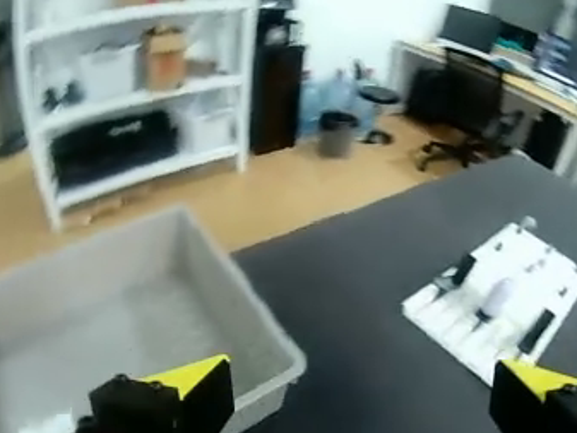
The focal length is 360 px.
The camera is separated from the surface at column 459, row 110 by 195.2 cm.
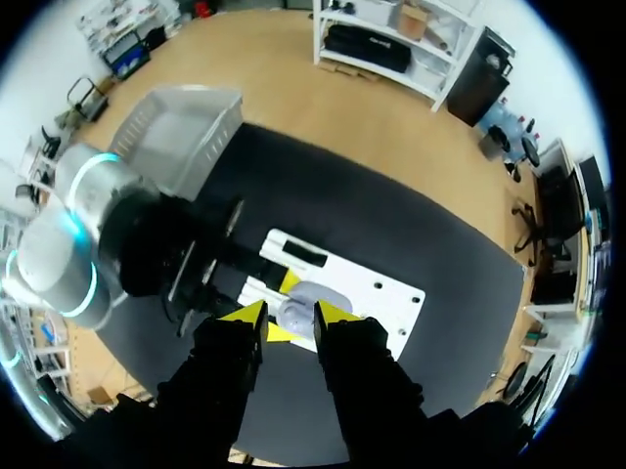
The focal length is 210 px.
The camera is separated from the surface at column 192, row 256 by 15.1 cm.
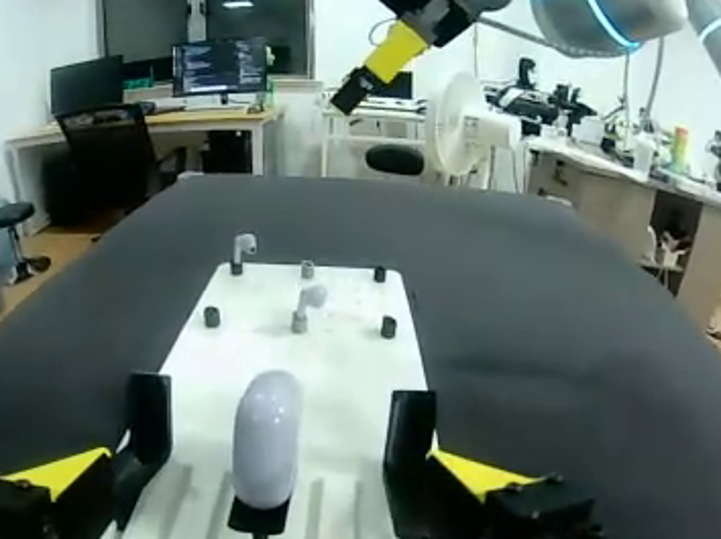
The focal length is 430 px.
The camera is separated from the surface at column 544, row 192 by 168.1 cm.
